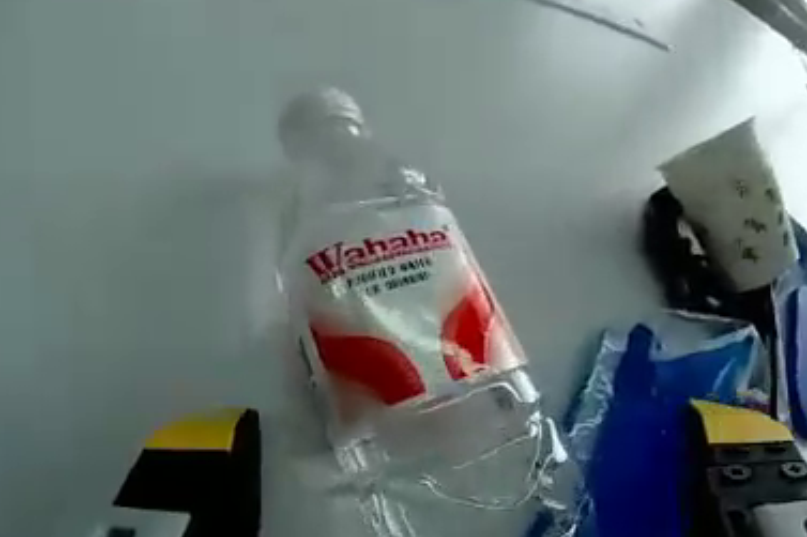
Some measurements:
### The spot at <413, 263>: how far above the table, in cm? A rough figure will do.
5 cm.

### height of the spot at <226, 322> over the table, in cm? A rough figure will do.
0 cm.

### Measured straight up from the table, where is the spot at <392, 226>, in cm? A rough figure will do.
5 cm.

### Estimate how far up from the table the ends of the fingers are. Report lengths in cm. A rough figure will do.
2 cm.

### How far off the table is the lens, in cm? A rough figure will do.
15 cm.

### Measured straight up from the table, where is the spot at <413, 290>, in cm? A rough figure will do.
6 cm.

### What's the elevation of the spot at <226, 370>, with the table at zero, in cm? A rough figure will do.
0 cm.

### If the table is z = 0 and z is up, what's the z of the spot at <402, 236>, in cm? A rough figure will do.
5 cm.

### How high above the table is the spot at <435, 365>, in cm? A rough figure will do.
5 cm.

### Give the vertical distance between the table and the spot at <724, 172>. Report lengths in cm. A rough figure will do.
6 cm.

